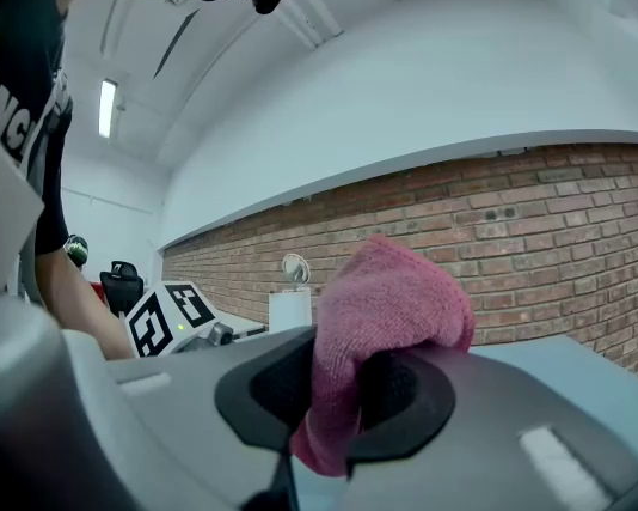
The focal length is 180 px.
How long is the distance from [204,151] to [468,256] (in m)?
2.671

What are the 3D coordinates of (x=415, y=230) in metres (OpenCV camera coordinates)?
(0.353, -0.089, 0.600)

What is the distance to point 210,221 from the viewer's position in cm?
132.9

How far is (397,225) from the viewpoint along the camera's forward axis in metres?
0.642

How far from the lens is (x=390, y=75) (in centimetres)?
56.2

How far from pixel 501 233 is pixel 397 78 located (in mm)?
791

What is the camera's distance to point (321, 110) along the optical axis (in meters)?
0.771

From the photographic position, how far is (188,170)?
7.191ft

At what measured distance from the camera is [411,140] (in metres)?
0.501

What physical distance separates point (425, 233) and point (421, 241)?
0.032m

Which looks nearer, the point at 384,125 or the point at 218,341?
the point at 218,341

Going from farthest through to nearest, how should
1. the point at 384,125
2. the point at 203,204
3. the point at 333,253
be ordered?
1. the point at 203,204
2. the point at 333,253
3. the point at 384,125

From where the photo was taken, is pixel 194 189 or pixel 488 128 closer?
pixel 488 128

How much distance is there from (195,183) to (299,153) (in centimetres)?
167.4

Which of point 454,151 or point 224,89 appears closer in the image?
point 454,151

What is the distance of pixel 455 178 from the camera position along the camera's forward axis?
516 mm

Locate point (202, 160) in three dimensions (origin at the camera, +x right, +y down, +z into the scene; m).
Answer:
(-1.414, -1.080, 1.811)

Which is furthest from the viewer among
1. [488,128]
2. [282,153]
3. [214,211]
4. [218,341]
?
[214,211]

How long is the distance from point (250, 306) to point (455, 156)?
4.296 feet

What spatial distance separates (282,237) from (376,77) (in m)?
0.976

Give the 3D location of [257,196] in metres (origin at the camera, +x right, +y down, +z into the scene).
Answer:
(-0.354, -0.326, 0.973)

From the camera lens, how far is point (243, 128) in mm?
1283

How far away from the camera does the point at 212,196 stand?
1.397m
